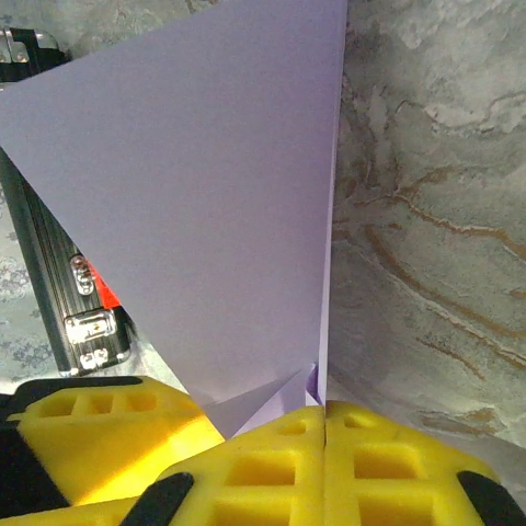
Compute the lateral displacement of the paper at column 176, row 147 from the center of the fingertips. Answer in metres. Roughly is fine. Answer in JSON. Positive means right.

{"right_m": -0.03}

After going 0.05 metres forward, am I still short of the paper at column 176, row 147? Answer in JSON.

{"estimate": false}

